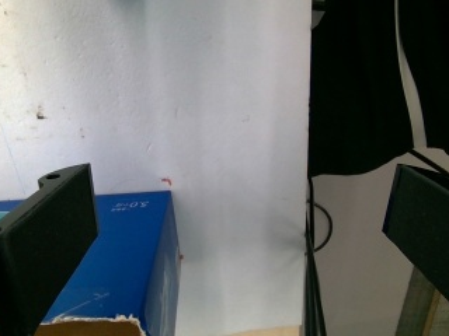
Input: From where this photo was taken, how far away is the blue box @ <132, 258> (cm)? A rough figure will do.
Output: 21
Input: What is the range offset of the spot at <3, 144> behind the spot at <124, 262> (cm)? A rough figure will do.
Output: 8
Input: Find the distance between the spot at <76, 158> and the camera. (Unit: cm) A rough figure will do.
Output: 30
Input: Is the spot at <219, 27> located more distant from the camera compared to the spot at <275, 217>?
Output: No
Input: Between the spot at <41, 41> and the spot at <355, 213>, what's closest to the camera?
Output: spot at <41, 41>
